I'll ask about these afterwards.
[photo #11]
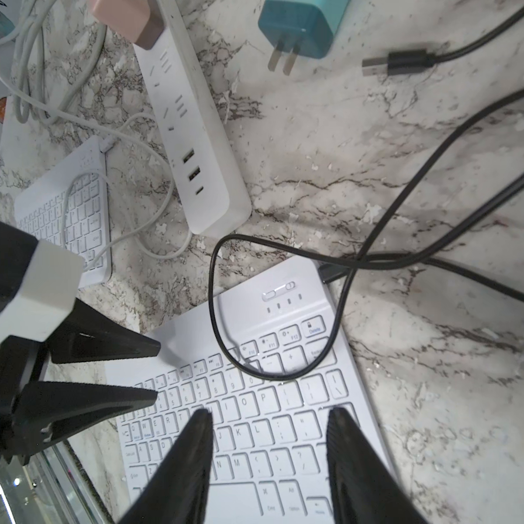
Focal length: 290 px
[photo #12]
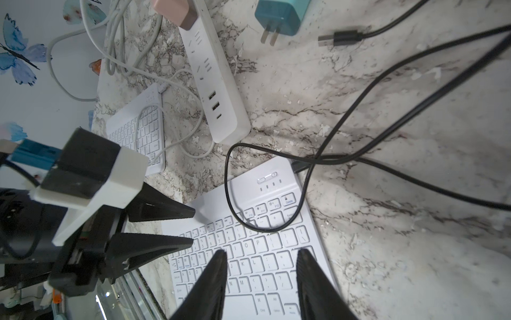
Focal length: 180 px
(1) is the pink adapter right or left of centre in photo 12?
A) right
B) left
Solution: B) left
